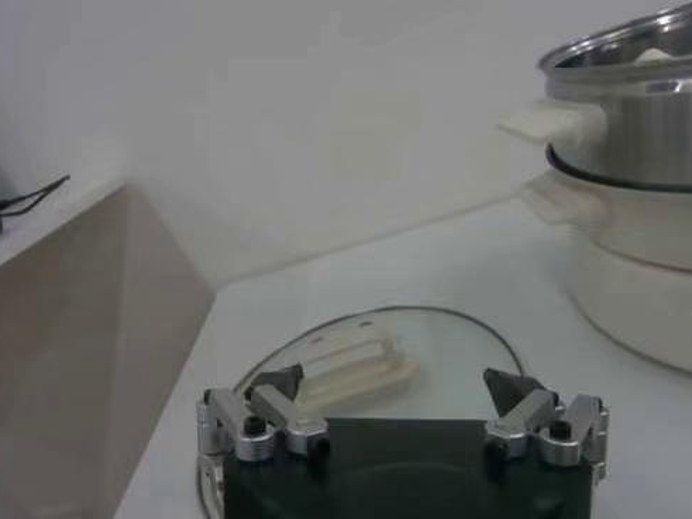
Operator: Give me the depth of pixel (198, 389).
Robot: ~49 centimetres
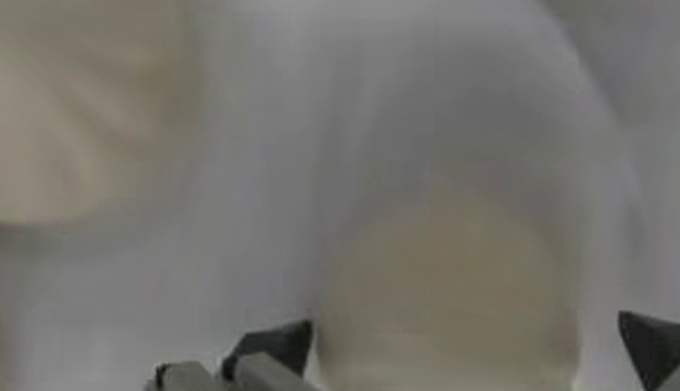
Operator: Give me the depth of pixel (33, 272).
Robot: ~22 centimetres
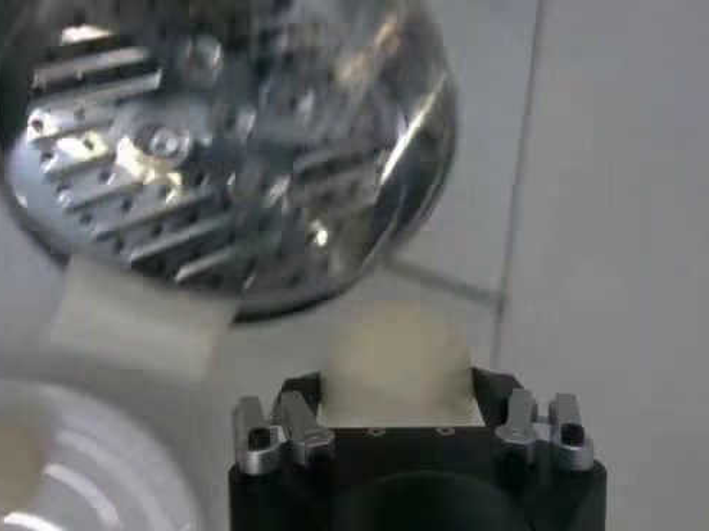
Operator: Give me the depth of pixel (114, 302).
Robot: ~25 centimetres
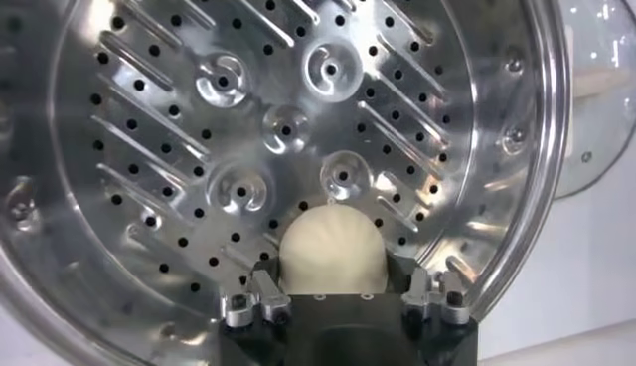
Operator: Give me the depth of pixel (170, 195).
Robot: ~22 centimetres
